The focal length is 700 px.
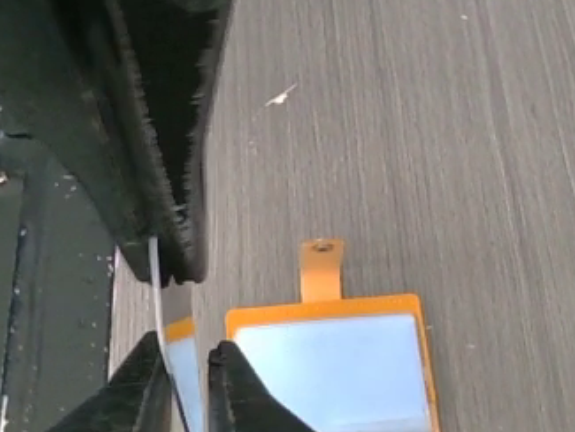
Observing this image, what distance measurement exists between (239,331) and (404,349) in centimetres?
8.5

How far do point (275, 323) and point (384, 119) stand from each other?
0.14m

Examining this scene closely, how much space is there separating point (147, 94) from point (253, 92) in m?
0.35

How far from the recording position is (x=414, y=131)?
42.6 centimetres

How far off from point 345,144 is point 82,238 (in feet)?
0.55

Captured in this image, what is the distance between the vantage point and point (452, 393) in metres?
0.36

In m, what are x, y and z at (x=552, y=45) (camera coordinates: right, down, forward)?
(0.158, -0.102, 0.446)

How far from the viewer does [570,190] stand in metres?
0.41

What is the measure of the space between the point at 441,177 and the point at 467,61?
0.08 meters

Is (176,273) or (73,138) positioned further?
(176,273)

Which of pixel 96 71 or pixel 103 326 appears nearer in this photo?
pixel 96 71

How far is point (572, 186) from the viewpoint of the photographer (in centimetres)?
40.7

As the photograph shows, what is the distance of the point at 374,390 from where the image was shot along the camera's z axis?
352 mm

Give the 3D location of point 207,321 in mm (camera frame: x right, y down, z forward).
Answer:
(-45, 59, 382)

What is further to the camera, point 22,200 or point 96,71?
point 22,200

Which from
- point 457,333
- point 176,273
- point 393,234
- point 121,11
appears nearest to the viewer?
point 121,11

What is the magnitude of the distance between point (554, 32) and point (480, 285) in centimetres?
17.2

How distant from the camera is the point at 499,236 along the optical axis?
1.298 ft

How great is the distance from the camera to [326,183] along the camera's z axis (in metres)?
0.41

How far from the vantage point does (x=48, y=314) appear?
0.39m

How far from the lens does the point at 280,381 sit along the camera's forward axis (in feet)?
1.17

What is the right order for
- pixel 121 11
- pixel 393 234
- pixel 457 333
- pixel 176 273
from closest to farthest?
1. pixel 121 11
2. pixel 176 273
3. pixel 457 333
4. pixel 393 234

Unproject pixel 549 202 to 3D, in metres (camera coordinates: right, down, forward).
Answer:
(0.143, -0.007, 0.403)
